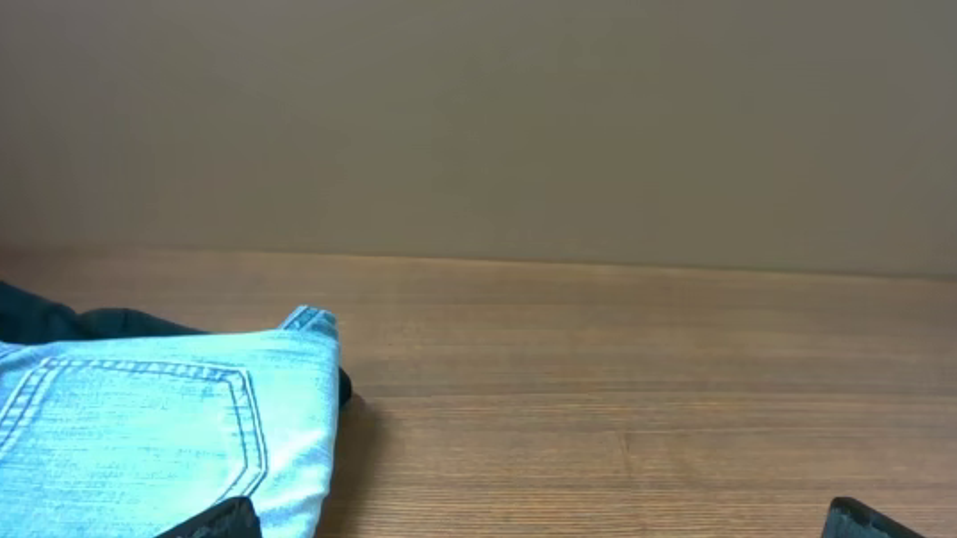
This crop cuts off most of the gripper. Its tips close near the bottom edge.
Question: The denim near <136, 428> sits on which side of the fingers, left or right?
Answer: Confirmed: left.

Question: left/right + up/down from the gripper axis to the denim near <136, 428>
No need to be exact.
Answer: Go 20 centimeters left and 10 centimeters down.

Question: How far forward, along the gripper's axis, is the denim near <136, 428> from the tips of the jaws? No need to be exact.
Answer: 16 centimeters from the fingertips.

